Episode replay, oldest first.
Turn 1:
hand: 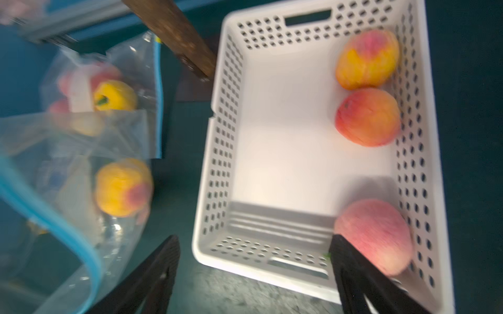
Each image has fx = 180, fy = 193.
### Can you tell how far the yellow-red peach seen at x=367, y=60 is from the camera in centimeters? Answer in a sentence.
The camera is 23.1 centimetres from the yellow-red peach seen at x=367, y=60.

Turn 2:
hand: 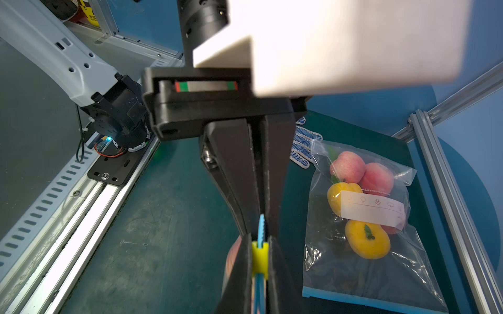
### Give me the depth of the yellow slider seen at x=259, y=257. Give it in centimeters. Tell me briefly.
8.2 centimetres.

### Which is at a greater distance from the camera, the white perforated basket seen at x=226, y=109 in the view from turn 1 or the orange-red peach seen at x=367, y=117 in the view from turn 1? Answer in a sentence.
It's the white perforated basket.

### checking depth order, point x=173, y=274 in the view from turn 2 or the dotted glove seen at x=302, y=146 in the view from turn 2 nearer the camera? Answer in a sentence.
Point x=173, y=274 in the view from turn 2 is closest.

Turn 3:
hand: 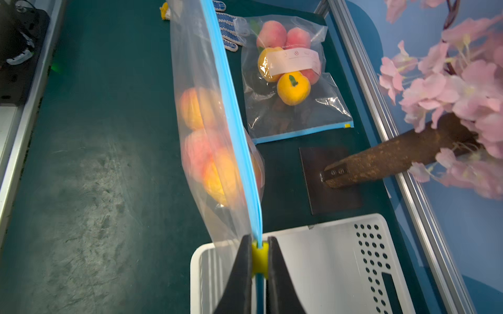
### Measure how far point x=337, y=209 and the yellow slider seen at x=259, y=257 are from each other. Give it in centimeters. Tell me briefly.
Estimated: 37.4 centimetres.

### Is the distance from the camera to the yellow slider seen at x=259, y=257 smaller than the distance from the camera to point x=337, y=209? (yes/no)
yes

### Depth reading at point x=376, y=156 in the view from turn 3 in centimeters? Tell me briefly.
About 29.0 centimetres.

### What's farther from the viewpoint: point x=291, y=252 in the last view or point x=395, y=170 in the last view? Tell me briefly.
Looks like point x=291, y=252 in the last view.

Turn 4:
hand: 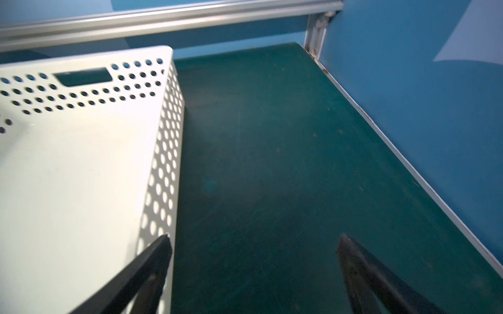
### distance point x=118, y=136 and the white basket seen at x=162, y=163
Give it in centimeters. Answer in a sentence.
That's roughly 14.1 centimetres.

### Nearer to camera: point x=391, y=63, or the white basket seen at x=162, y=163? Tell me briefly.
The white basket seen at x=162, y=163.

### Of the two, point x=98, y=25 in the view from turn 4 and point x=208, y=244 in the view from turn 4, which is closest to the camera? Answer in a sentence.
Point x=208, y=244 in the view from turn 4 is nearer.

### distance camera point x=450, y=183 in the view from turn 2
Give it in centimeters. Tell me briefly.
Around 44.9 centimetres.

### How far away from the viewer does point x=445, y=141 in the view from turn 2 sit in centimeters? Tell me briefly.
Maybe 50.3 centimetres.

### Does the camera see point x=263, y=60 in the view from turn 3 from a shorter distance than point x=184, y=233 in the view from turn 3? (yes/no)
no

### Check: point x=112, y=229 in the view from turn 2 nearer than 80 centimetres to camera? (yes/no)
yes

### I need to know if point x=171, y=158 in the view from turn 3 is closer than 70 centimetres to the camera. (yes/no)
yes

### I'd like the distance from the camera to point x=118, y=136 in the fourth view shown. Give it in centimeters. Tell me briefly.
Depth: 24.9 centimetres.

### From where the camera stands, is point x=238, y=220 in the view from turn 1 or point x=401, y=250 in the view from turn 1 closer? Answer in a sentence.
Point x=401, y=250 in the view from turn 1 is nearer the lens.

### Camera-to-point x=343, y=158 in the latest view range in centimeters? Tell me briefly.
About 23.0 centimetres.

